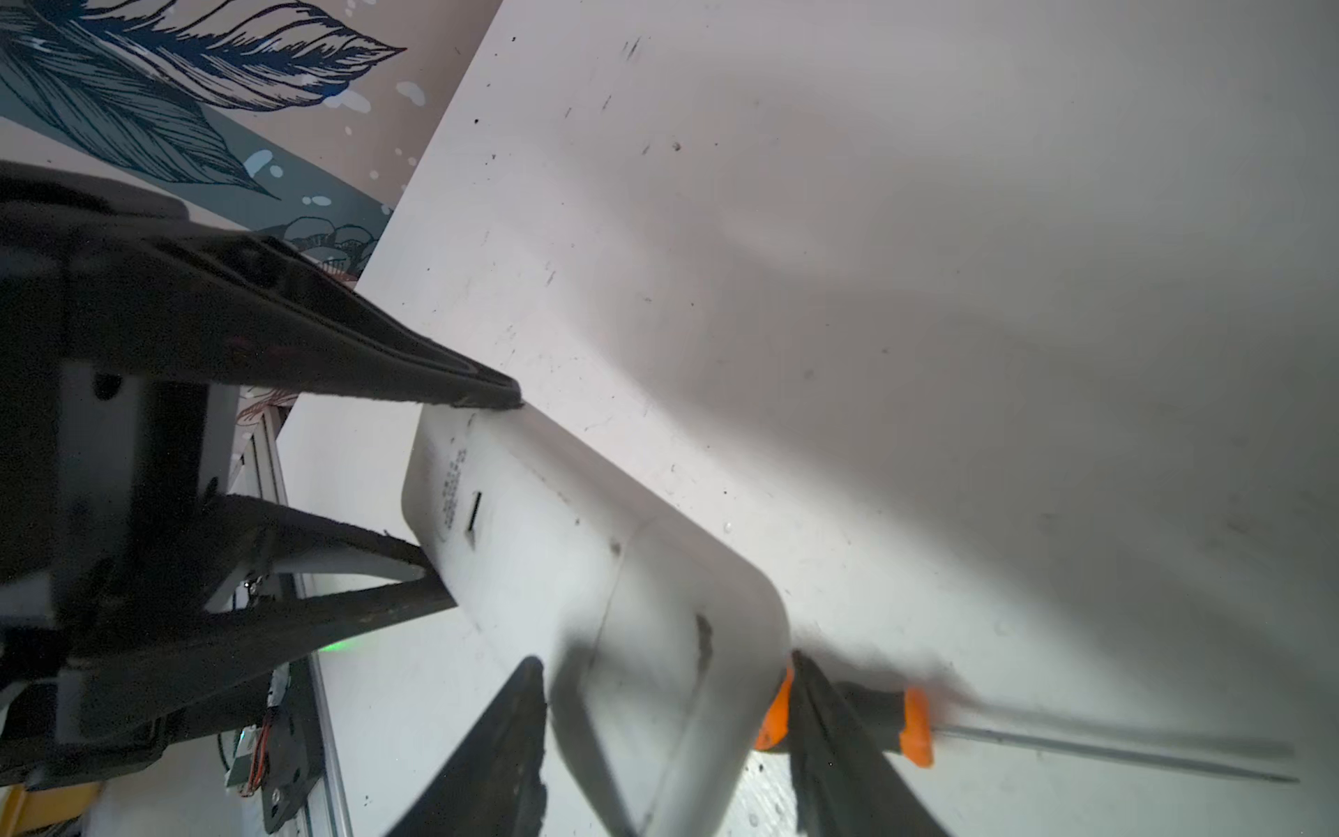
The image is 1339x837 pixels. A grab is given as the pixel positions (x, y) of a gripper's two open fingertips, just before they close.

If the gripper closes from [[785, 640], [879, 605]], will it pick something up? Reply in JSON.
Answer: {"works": false, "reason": "misses"}

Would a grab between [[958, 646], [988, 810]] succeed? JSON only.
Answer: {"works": false, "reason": "misses"}

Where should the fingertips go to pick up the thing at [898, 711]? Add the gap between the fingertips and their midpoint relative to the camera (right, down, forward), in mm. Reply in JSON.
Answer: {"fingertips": [[882, 642], [904, 794]], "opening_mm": 40, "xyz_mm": [73, 92, 152]}

